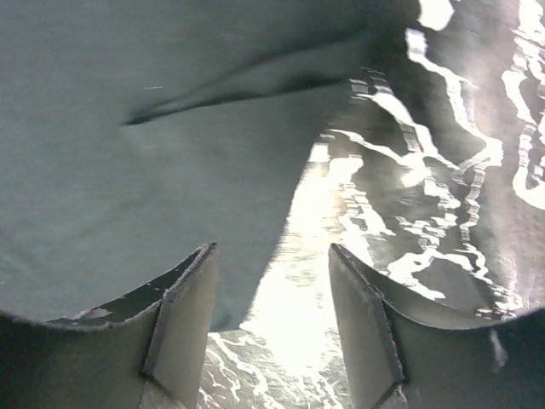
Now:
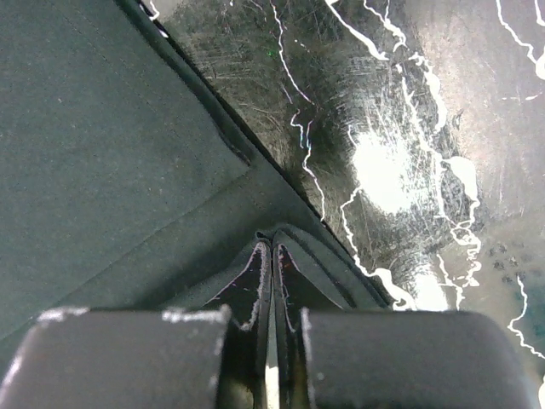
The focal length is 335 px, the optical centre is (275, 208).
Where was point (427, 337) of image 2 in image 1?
on the gripper
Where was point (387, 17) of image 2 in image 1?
out of view
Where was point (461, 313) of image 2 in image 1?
on the gripper
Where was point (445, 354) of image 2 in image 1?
on the gripper
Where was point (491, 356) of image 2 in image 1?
on the gripper
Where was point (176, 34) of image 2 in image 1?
out of view
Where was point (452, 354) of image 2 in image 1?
on the gripper
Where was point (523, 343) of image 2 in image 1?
on the gripper
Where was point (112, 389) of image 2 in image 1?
on the gripper
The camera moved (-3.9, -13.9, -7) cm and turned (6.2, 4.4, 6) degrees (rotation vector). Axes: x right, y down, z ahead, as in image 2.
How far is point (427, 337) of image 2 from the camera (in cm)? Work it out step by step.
Same point in image 1: it moves with the camera, so can't triangulate
Depth: about 3.2 cm
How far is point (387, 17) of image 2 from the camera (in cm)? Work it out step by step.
Same point in image 1: out of view, so can't triangulate
Depth: about 13.0 cm
